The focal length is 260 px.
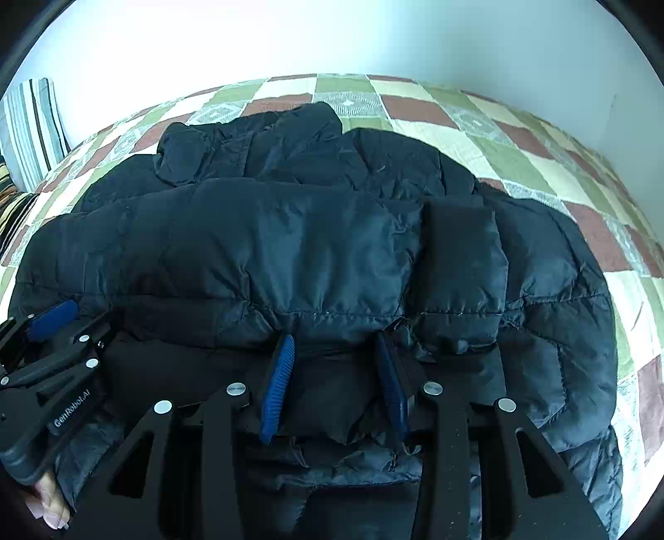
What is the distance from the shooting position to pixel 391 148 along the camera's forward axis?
176 mm

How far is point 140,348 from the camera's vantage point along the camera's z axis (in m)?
0.104

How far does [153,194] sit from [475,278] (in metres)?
0.193

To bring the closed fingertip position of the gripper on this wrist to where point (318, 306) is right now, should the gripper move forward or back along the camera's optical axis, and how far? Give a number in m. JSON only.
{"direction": "back", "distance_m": 0.024}

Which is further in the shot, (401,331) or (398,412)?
(401,331)

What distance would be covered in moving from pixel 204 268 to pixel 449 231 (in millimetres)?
117

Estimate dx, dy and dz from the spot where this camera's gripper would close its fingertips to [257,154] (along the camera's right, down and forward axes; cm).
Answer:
(-6.3, -13.4, 4.9)

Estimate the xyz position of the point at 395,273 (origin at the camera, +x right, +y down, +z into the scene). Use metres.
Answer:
(0.026, -0.002, 0.109)

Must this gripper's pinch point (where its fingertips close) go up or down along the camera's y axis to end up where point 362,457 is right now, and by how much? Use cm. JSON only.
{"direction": "down", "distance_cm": 3.5}

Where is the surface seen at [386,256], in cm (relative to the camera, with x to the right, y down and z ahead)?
(2.2, -0.9, 11.0)

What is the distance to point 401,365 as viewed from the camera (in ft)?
0.277

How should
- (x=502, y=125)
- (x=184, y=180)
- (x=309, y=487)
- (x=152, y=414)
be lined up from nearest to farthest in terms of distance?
(x=152, y=414), (x=309, y=487), (x=184, y=180), (x=502, y=125)

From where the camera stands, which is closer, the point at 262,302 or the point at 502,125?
the point at 262,302

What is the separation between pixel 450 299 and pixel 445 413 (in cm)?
5.3

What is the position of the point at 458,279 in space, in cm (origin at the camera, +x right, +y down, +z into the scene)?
(5.4, 0.0, 10.3)

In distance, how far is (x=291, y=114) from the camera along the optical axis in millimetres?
201

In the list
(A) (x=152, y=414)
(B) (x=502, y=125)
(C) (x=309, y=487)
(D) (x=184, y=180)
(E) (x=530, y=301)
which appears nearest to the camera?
(A) (x=152, y=414)

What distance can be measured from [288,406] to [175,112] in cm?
51.5

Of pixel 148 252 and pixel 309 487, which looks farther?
pixel 148 252

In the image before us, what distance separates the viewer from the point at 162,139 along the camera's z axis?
0.641ft

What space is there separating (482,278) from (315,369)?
3.30 inches

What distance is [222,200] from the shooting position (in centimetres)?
11.5

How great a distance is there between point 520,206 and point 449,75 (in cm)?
50.0

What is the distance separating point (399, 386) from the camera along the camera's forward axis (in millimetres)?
75

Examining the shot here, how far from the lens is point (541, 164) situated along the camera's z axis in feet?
0.799

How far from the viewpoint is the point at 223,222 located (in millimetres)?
111

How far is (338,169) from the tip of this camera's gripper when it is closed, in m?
0.116
